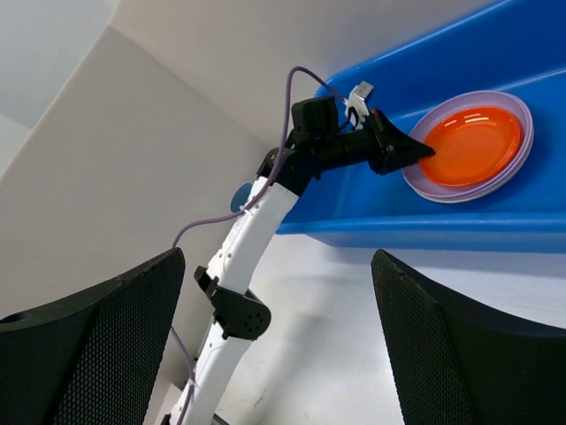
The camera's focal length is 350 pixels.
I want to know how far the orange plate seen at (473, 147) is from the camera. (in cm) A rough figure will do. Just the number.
55
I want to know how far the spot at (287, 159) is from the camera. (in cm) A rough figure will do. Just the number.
52
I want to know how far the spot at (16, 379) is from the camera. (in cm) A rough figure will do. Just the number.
6
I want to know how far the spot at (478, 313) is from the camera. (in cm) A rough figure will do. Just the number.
8
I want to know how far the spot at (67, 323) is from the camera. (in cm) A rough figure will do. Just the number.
7
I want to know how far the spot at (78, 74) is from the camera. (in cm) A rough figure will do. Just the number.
78
